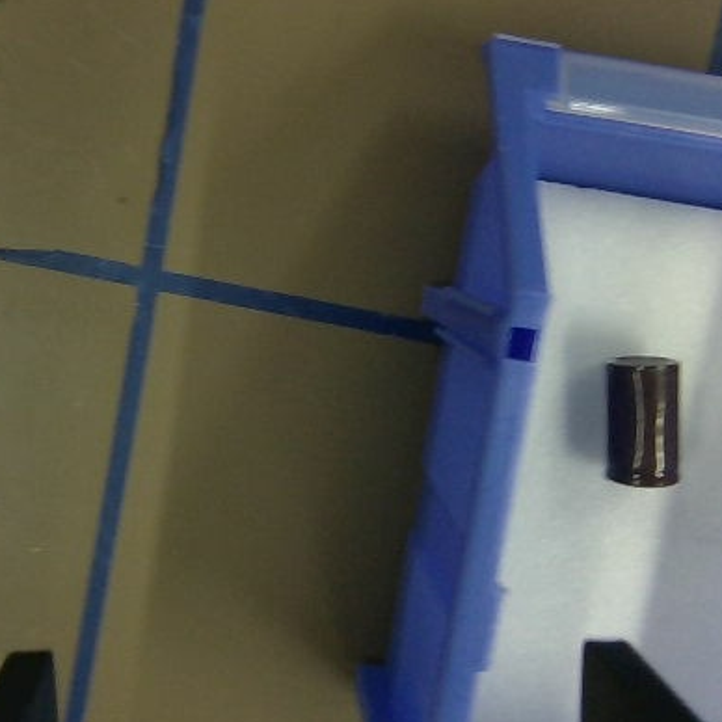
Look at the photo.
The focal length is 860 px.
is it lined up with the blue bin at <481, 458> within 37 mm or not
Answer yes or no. No
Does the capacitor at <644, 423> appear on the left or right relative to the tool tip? Right
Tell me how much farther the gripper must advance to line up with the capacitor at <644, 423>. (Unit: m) 0.220 m
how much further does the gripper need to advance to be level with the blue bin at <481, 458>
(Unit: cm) 13.6 cm
